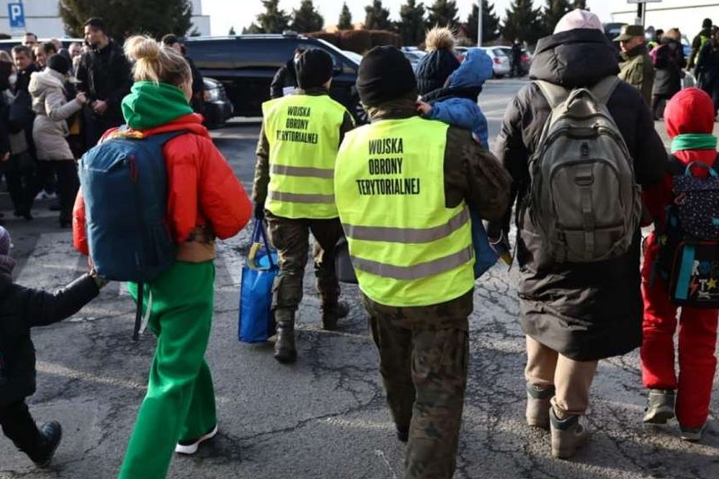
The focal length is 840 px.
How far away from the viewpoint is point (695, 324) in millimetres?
3879

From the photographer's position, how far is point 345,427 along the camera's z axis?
4220 millimetres

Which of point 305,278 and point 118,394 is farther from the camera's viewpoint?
point 305,278

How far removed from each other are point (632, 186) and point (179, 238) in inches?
70.6

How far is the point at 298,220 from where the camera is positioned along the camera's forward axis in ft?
16.9

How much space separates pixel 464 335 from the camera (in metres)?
3.36

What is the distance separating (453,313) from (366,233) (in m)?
0.46

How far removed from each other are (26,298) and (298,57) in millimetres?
2389

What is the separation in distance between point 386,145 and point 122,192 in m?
1.02

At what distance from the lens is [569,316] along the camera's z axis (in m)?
3.56

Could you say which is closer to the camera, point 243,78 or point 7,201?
point 7,201

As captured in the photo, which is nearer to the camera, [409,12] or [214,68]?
[214,68]

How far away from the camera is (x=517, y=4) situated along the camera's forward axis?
57766mm

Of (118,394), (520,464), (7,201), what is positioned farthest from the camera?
(7,201)

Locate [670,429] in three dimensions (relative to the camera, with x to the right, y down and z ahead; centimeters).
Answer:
(152, 93, 410)

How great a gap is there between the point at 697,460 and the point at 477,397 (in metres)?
1.17

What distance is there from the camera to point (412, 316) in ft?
10.8

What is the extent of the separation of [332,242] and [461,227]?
2155mm

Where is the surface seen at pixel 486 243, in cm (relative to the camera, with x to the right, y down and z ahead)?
(51, 2, 342)

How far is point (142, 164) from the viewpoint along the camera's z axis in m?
3.23

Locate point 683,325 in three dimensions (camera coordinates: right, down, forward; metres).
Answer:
(1.51, 0.40, 3.92)

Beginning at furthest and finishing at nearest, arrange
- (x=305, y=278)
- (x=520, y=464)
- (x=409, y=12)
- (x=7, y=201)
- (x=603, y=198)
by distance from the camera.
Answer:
(x=409, y=12) → (x=7, y=201) → (x=305, y=278) → (x=520, y=464) → (x=603, y=198)

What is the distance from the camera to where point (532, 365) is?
4006mm
